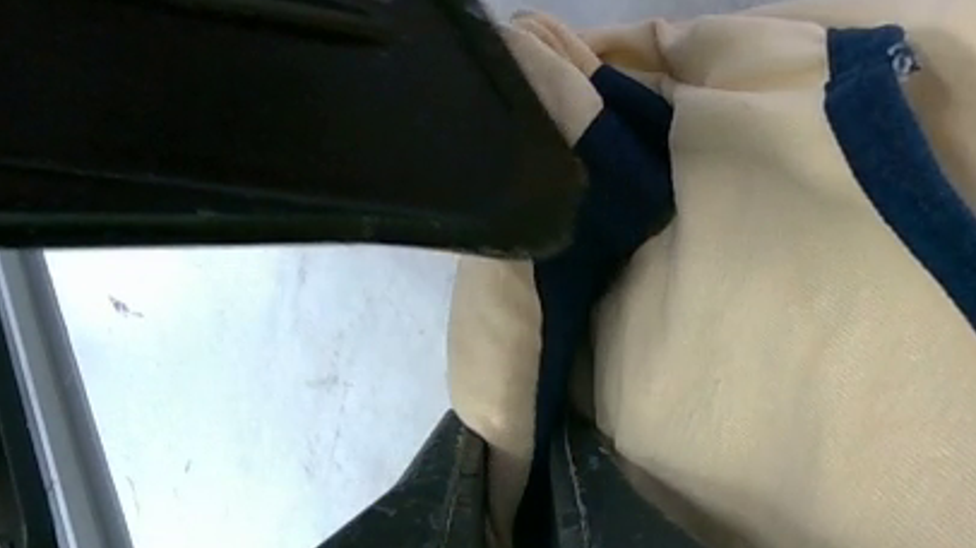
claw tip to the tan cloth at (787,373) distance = 4.7 centimetres
